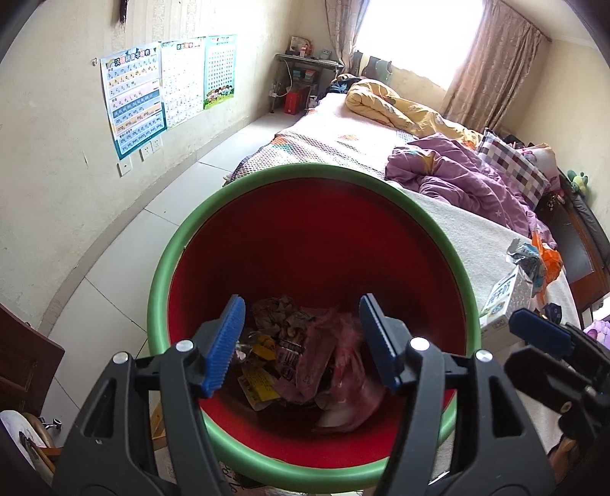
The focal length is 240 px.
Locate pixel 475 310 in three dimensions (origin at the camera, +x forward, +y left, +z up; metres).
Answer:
(0.141, -0.134, -0.056)

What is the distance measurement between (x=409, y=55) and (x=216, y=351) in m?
2.960

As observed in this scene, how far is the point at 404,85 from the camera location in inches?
81.99

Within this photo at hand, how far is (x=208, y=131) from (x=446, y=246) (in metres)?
1.872

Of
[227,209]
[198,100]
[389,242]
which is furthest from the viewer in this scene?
[198,100]

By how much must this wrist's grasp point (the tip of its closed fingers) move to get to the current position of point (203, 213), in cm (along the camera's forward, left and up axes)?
(2.6, 7.2, 5.3)

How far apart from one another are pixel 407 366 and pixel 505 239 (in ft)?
1.365

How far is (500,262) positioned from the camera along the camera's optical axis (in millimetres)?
267

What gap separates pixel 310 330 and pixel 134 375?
0.768 feet

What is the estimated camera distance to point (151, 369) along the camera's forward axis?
0.203 ft

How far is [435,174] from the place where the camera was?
863mm

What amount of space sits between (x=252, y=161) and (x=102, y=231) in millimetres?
958

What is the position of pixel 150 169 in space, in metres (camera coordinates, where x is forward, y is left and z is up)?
(1.177, 0.942, 0.424)

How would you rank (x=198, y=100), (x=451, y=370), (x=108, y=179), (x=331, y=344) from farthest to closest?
1. (x=198, y=100)
2. (x=108, y=179)
3. (x=331, y=344)
4. (x=451, y=370)

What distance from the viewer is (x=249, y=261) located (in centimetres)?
24.2

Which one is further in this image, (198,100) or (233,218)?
(198,100)

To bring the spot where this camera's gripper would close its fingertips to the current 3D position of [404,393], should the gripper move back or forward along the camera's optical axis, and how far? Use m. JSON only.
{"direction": "back", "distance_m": 0.072}

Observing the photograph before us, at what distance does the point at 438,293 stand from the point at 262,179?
185 mm

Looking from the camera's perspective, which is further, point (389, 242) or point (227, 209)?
point (389, 242)

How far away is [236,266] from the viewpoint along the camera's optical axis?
0.231 meters

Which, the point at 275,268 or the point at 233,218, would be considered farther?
the point at 275,268

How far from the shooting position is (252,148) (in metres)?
1.830

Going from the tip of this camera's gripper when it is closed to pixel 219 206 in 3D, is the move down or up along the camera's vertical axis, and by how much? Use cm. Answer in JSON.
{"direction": "up", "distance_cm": 5.9}

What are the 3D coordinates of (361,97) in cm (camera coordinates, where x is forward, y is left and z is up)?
(141.1, -41.0, 100.4)

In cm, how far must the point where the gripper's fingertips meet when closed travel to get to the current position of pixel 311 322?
17.2

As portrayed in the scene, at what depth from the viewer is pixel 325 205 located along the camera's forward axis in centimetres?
22.5

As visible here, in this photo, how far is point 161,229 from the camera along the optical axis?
3.786 feet
